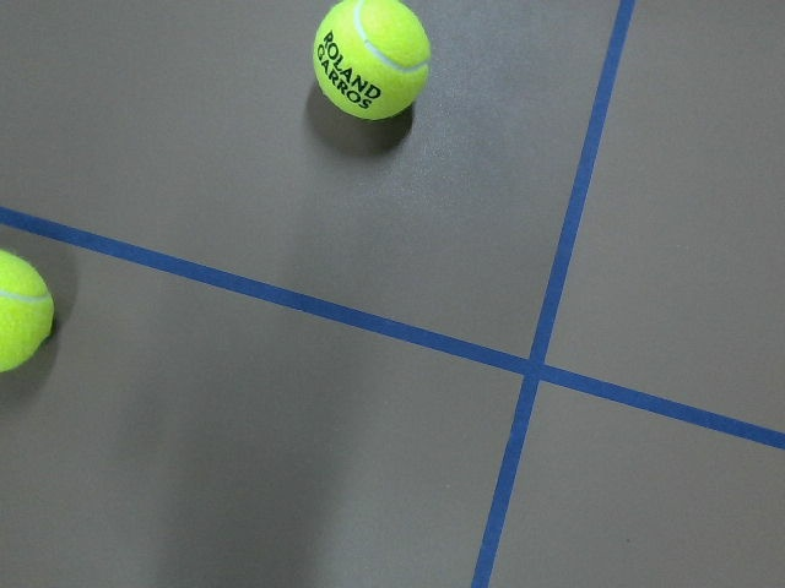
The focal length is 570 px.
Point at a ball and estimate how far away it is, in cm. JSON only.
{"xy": [372, 45], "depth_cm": 30.4}
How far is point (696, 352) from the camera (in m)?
0.363
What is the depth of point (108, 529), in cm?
32.7
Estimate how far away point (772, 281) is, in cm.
37.2
